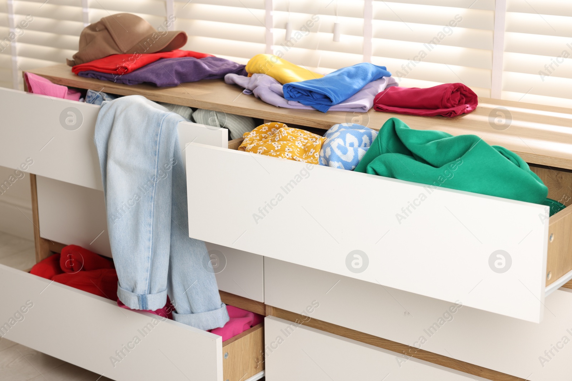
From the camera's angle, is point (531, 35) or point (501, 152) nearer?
point (501, 152)

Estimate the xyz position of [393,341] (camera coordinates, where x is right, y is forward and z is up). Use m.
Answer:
(0.23, 1.26, -0.33)

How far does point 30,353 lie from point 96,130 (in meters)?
0.94

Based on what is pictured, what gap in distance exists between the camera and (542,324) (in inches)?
42.9

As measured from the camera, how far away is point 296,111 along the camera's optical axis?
54.2 inches

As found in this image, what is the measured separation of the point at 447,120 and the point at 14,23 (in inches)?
81.1

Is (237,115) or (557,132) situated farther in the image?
(237,115)

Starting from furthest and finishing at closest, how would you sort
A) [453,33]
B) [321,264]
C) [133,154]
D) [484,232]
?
[453,33]
[133,154]
[321,264]
[484,232]

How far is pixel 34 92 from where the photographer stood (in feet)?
5.26

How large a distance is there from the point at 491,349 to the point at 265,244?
1.62ft

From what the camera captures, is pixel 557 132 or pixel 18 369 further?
pixel 18 369

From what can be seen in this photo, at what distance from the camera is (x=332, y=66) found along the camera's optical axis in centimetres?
181

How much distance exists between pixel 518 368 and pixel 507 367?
2cm

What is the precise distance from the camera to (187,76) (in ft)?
5.37

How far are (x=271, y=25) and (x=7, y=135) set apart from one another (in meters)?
0.86

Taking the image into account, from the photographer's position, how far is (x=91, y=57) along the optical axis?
69.7 inches

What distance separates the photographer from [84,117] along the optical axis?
4.62 feet

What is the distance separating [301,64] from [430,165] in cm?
93

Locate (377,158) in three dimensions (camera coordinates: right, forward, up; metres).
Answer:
(0.16, 1.04, 0.06)

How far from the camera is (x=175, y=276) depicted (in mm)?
1371

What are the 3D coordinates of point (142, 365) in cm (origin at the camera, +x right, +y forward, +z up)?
(-34, 140, -42)

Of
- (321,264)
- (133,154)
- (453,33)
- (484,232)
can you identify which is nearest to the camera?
(484,232)

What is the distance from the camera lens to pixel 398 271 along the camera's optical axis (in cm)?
96
